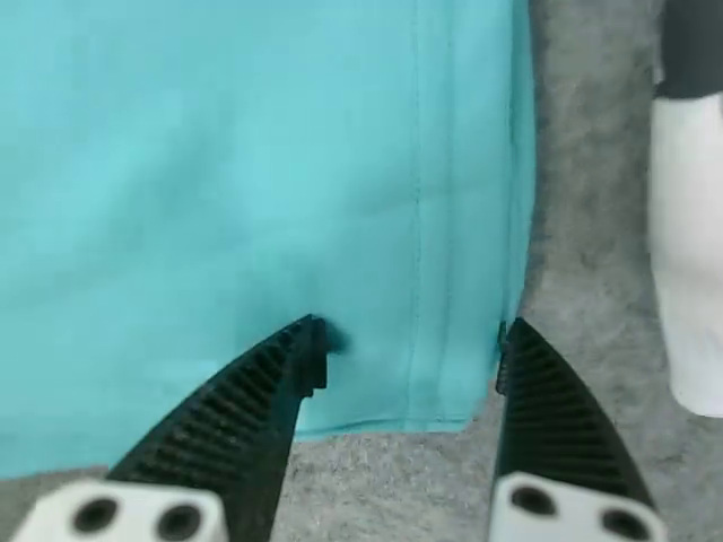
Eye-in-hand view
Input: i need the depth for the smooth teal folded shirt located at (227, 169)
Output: 12.3 centimetres
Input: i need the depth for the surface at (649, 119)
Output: 11.9 centimetres
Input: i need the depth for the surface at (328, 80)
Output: 11.3 centimetres
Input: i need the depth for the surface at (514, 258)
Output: 12.6 centimetres
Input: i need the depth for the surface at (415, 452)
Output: 16.5 centimetres
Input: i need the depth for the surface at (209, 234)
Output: 13.0 centimetres
